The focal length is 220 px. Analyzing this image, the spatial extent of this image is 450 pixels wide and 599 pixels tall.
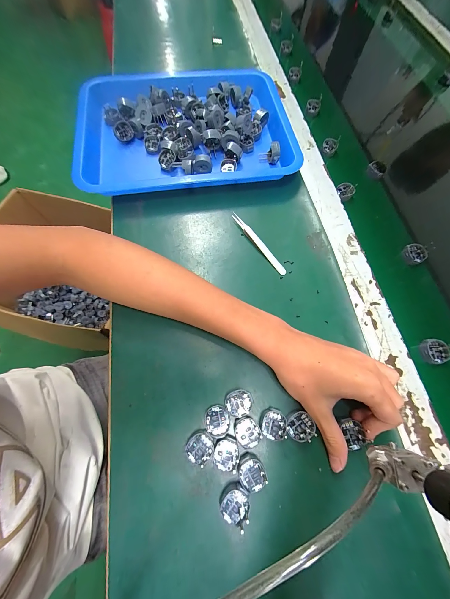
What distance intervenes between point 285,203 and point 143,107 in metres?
0.29

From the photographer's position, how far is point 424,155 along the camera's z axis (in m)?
0.86

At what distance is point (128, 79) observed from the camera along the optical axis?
1.280ft

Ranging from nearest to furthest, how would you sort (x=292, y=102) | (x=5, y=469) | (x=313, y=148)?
(x=5, y=469), (x=313, y=148), (x=292, y=102)

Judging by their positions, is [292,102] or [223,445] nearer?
[223,445]

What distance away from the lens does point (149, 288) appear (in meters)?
0.22

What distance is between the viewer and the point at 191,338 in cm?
26.3

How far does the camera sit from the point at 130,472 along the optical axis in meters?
0.22

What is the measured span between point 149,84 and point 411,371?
0.60 m

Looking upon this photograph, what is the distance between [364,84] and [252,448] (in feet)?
4.55

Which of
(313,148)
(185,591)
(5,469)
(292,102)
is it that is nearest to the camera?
(185,591)

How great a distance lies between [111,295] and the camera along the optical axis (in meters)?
0.24

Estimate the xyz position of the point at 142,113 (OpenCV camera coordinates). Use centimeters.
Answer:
(-13.5, -30.4, 36.7)

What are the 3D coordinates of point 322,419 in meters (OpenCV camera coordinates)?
(0.094, 0.115, 0.215)

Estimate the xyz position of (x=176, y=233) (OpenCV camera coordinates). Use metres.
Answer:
(-0.067, -0.092, 0.313)

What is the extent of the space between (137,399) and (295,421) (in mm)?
167

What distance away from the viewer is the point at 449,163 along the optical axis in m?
0.90

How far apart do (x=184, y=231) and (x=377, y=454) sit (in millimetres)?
310

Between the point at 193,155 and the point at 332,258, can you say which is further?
the point at 193,155

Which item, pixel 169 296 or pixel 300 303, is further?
pixel 300 303

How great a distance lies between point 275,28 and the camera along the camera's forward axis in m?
0.54

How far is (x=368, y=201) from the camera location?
0.35 meters

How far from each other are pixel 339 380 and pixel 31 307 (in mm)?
971
